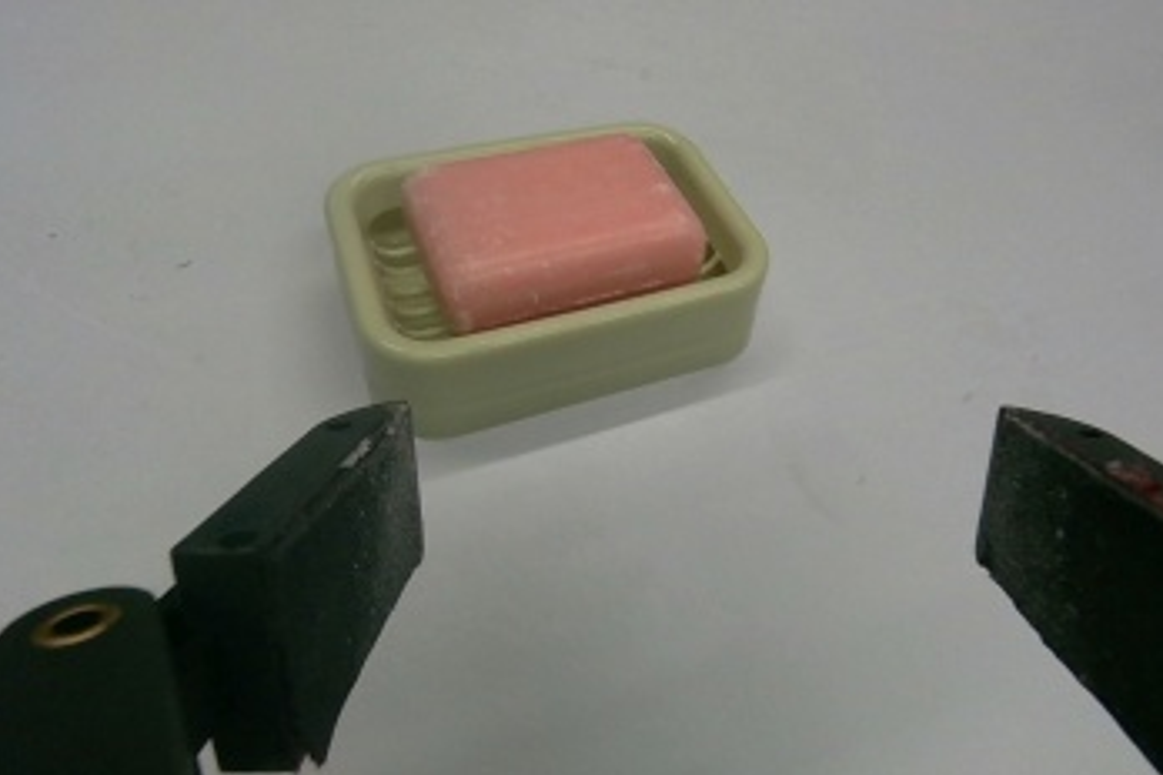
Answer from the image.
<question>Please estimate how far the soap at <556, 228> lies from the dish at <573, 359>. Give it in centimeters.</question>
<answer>3.6</answer>
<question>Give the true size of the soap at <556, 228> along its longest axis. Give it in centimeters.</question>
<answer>7.4</answer>
